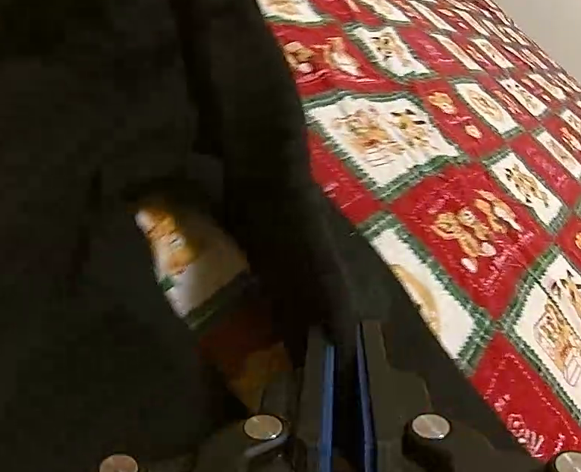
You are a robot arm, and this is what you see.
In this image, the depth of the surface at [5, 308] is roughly 14 centimeters.
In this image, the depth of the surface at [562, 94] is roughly 73 centimeters.
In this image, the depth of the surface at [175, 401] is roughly 14 centimeters.
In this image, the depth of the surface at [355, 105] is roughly 34 centimeters.
